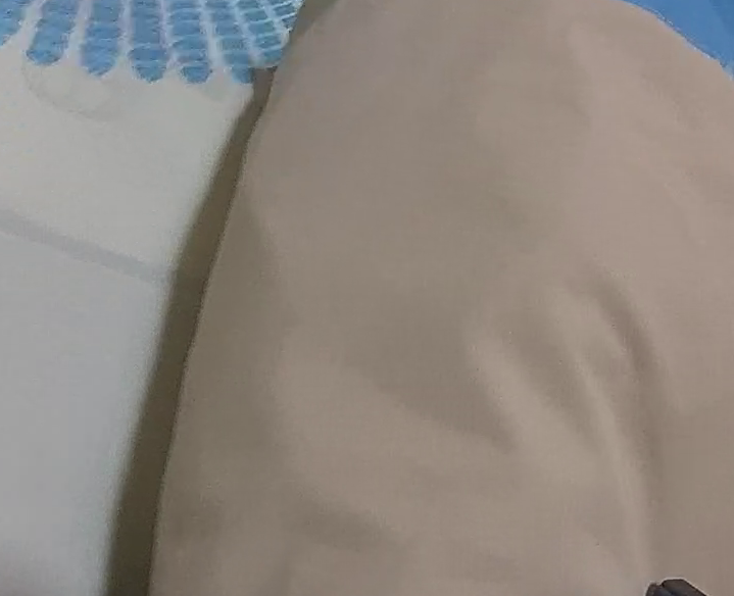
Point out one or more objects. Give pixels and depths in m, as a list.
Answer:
- plain beige mound (512, 335): 0.123 m

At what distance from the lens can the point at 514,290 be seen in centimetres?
12.5

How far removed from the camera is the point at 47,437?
0.145 m

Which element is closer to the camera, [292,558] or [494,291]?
[292,558]

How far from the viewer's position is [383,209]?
0.136 m

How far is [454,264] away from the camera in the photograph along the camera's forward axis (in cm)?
12.9

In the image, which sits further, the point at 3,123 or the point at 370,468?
the point at 3,123

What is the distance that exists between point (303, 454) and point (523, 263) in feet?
0.161

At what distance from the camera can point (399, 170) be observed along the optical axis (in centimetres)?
14.0

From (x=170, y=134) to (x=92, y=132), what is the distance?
0.073 feet

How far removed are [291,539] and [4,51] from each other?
14.5cm

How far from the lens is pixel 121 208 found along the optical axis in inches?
6.97

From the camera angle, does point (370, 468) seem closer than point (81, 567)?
Yes

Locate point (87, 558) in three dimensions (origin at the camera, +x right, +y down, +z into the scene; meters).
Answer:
(-0.058, 0.051, 0.139)

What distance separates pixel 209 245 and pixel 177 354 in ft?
0.102

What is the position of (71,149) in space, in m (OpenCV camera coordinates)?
(-0.072, -0.038, 0.174)

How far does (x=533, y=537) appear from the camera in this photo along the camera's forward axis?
0.111 m

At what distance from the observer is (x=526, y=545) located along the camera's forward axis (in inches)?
4.32
